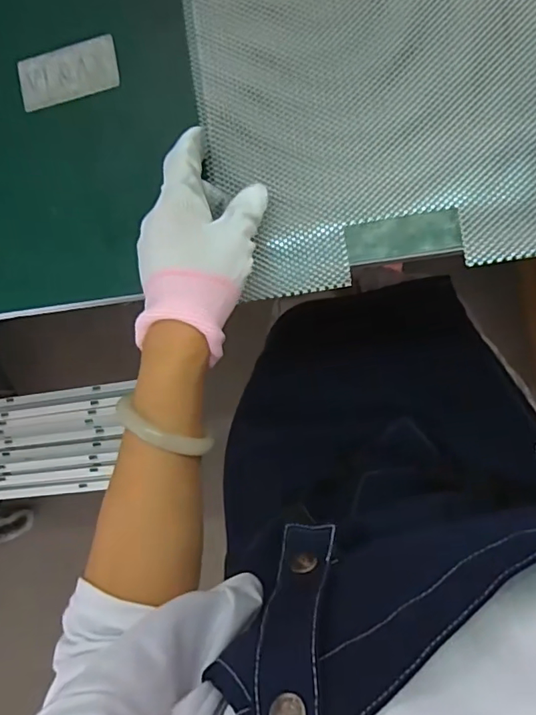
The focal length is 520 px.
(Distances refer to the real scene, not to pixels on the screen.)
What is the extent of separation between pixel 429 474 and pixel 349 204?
0.268 metres

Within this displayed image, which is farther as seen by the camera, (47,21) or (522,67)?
(47,21)

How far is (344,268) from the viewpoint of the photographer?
35.8 centimetres

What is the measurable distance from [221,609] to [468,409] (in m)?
0.307

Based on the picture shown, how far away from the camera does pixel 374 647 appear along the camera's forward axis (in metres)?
0.211

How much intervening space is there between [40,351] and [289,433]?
0.811 metres

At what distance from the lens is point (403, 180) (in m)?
0.359

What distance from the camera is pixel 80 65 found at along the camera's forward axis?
39.1 centimetres

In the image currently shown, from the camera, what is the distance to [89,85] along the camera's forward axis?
39.1 centimetres

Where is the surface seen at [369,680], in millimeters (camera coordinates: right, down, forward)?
(39, 125, 200)

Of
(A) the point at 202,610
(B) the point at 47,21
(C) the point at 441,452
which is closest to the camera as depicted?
(A) the point at 202,610

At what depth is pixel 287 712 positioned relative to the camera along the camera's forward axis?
0.192 metres

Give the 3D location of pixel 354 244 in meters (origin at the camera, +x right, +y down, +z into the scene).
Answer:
(0.060, -0.078, 0.359)

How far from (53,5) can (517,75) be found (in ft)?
1.887

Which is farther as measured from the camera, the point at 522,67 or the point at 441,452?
the point at 441,452

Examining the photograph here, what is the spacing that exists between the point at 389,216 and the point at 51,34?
1.778 feet

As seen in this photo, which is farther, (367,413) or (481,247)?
(367,413)

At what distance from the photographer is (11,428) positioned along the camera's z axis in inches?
23.42

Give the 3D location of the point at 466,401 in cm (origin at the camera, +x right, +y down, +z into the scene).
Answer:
(19.2, 4.3, 50.2)

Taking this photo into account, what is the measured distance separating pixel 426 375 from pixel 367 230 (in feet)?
0.679

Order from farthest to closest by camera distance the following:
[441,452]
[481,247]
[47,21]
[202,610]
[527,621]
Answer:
1. [47,21]
2. [441,452]
3. [481,247]
4. [202,610]
5. [527,621]

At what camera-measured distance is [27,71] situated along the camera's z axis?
1.301 feet

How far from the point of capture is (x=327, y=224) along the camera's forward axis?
36.3cm
